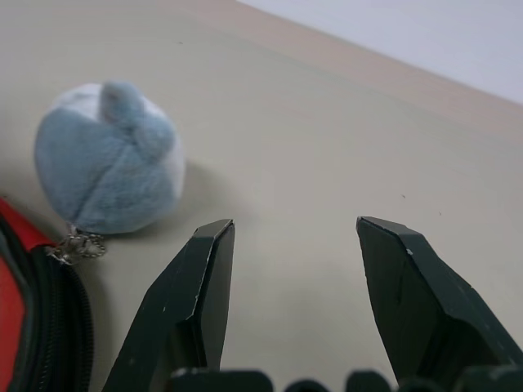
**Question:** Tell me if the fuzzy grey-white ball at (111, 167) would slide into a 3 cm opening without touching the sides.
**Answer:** No

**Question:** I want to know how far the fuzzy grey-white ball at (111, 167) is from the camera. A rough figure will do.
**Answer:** 14 cm

